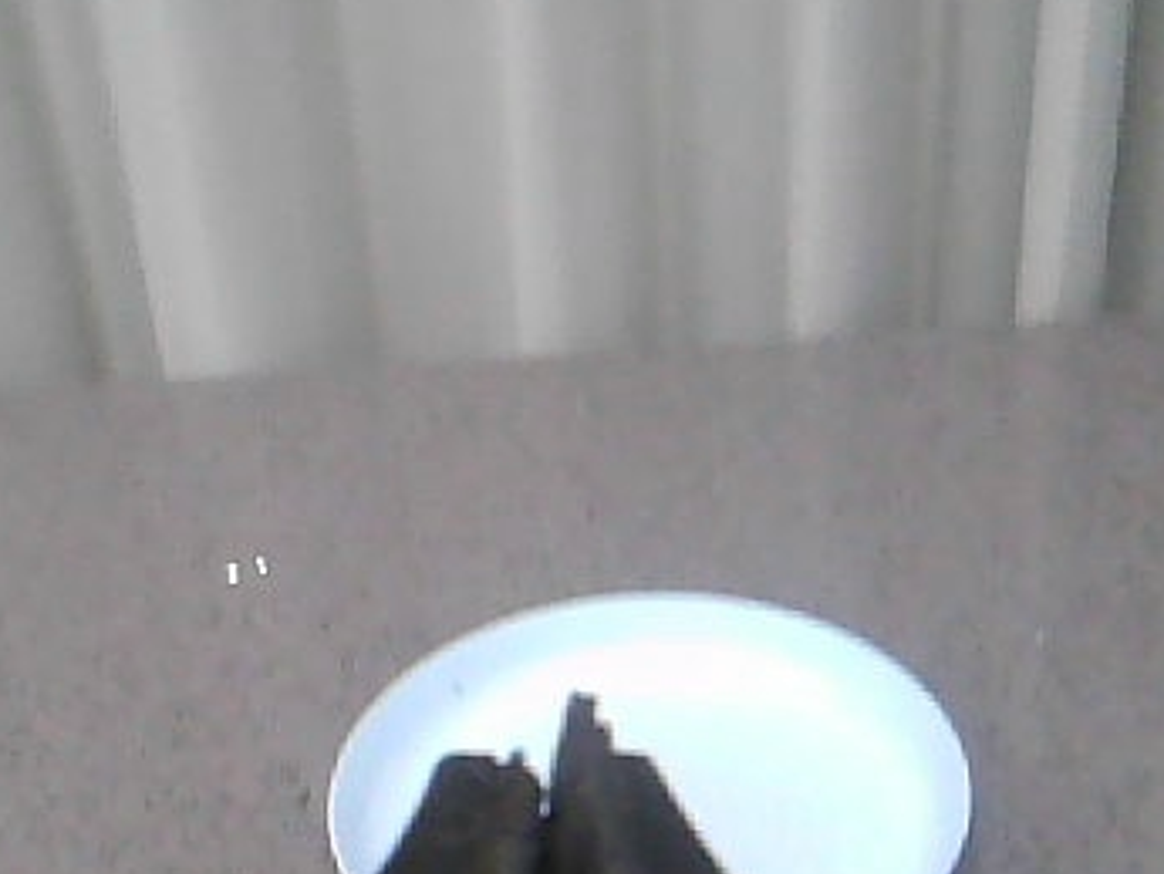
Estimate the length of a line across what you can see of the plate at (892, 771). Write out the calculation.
Actual span ~ 18.7 cm
Edge pixels: (367, 712), (970, 827)
Span in the image = sqrt((970 - 367)**2 + (827 - 712)**2) = 614 px
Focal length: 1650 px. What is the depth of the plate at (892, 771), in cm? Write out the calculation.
Distance from the camera = focal length * actual span / span in the image = 1650 * 18.7 / 614 = 50.3 cm
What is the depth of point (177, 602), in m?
0.624
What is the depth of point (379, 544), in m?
0.649
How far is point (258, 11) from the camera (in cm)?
70.5
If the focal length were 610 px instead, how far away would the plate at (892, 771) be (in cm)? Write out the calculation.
Distance from the camera = focal length * actual span / span in the image = 610 * 18.7 / 614 = 18.6 cm
